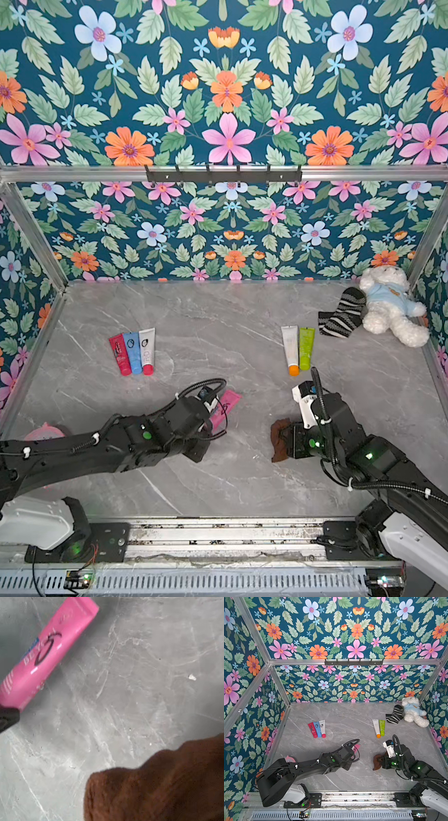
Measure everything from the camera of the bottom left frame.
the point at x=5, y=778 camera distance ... 0.29 meters
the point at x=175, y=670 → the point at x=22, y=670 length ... 0.14 meters
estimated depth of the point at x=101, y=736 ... 0.22 meters
